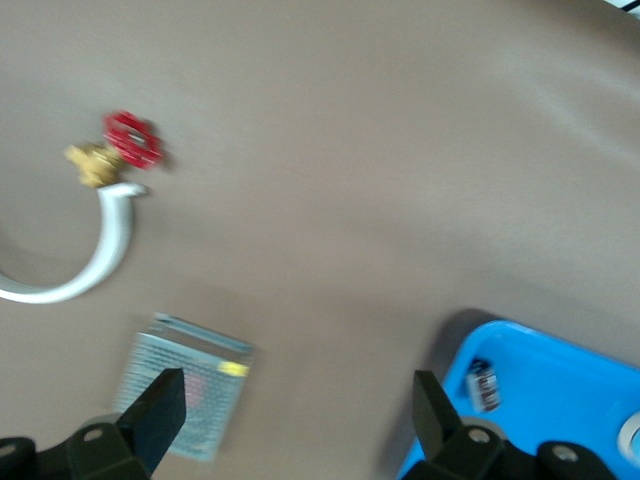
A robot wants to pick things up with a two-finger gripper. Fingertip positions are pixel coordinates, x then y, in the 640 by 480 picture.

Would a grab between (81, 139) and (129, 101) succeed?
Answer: No

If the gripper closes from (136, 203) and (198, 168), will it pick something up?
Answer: No

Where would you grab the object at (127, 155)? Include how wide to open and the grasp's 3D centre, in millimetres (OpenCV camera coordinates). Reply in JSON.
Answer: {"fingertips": [[110, 99], [159, 185]], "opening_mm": 83, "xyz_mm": [-166, -89, 340]}

